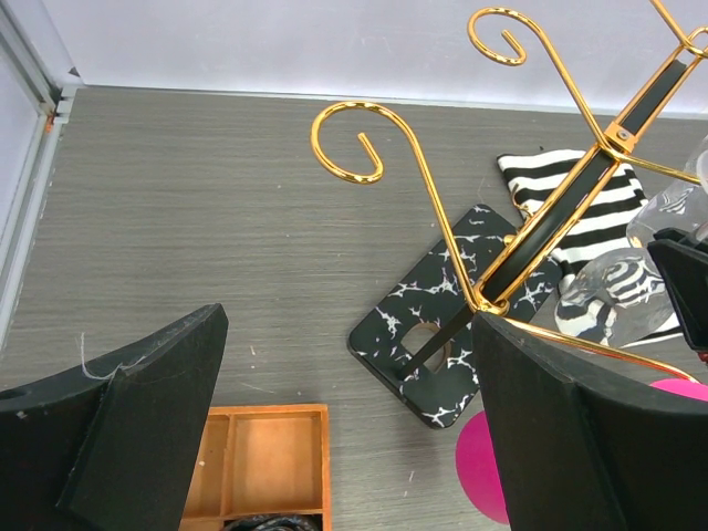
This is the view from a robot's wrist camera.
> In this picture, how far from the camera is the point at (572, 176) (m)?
0.244m.
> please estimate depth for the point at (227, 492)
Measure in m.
0.372m.
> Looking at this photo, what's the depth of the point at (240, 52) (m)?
0.576m.
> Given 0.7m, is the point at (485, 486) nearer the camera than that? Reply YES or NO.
YES.
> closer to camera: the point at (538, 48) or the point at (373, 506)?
The point at (373, 506).
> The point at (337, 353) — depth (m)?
0.469m.
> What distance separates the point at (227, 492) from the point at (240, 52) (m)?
0.526m.
